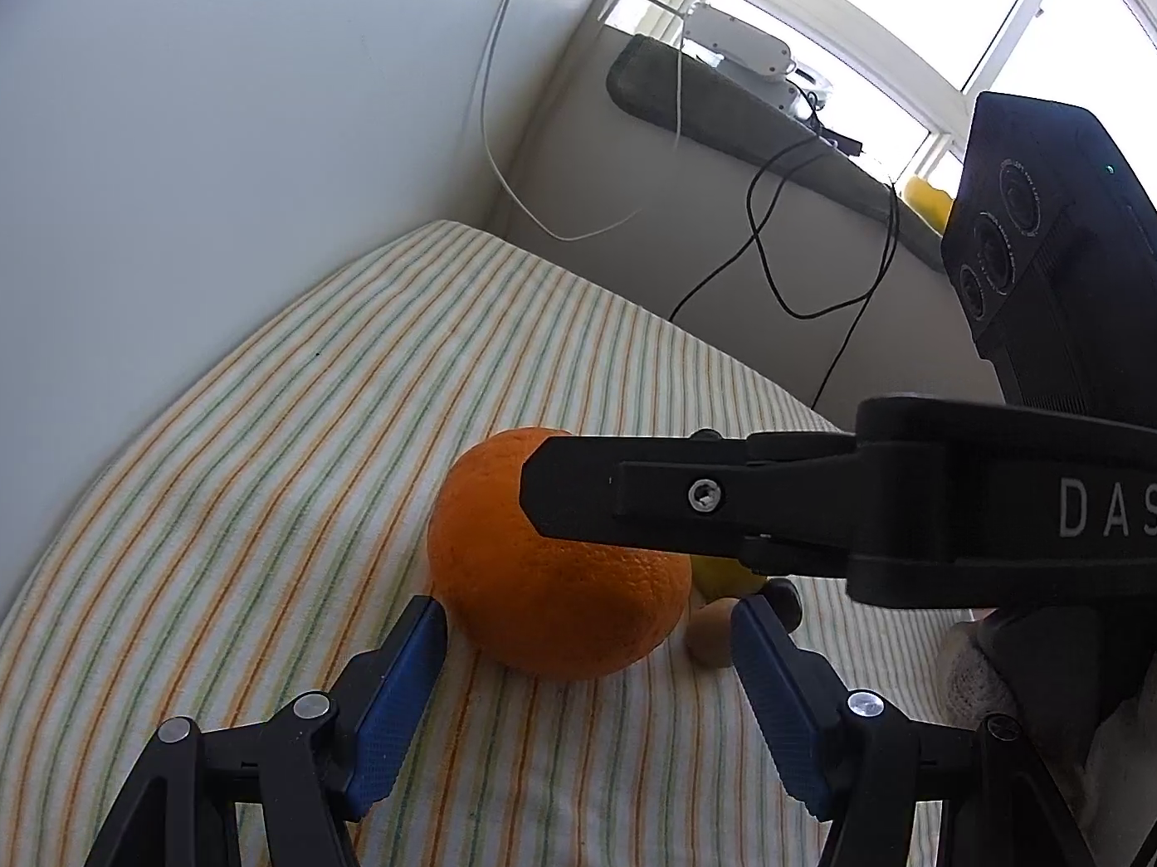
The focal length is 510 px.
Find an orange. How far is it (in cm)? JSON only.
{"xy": [554, 609], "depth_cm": 10.7}
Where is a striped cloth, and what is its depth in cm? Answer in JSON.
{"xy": [600, 838], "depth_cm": 11.0}
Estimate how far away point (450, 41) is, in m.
0.18
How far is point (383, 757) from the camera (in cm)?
7.2
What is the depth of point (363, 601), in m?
0.13
